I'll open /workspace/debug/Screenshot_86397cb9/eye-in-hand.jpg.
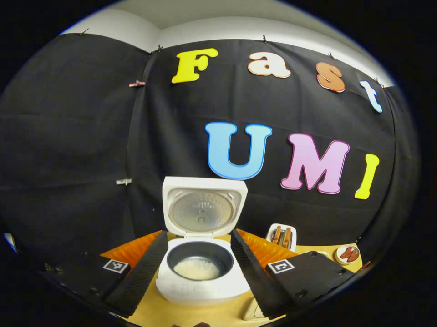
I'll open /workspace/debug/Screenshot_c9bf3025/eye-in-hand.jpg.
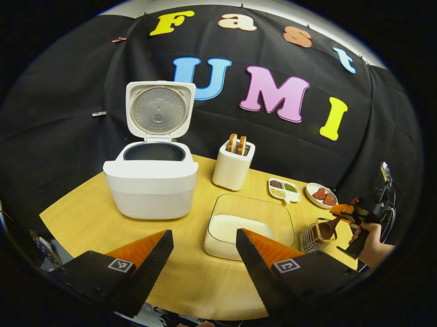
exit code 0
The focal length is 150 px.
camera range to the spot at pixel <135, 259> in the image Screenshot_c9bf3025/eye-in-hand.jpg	0.072 m
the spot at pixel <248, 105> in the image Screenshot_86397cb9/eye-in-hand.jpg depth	0.652 m
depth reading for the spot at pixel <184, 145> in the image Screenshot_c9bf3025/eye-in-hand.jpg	0.516 m
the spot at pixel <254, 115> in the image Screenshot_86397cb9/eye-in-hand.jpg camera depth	0.651 m
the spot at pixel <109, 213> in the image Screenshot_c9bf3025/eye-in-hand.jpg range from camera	0.326 m
